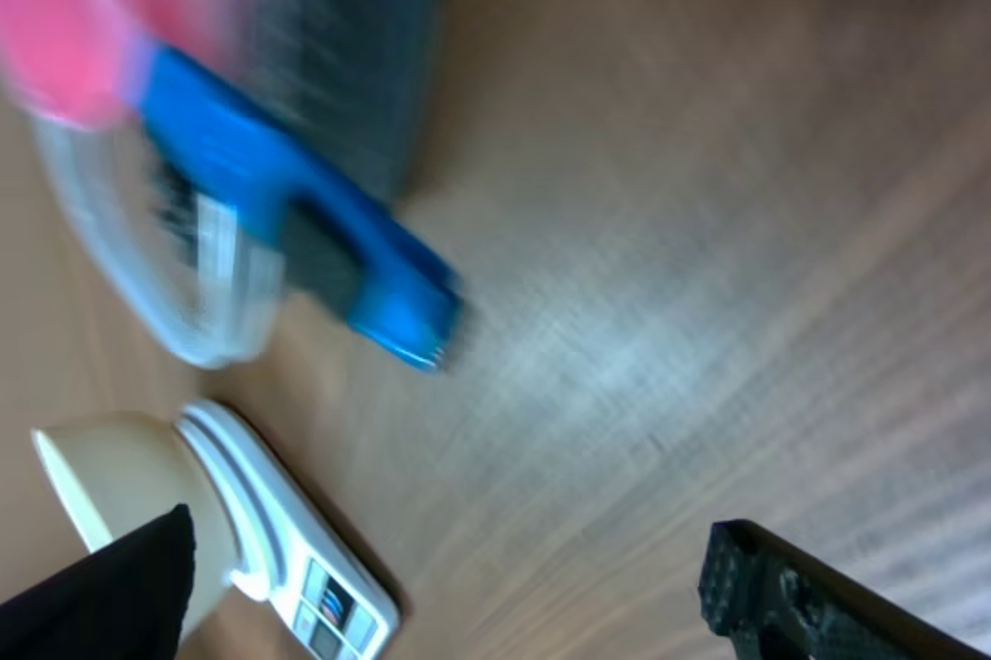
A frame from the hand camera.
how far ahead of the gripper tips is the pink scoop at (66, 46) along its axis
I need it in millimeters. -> 77
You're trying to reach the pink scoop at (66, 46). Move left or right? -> left
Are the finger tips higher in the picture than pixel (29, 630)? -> yes
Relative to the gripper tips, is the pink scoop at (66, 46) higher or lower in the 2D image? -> higher
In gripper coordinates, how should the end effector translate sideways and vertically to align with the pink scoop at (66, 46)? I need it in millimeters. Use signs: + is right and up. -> -90, 74
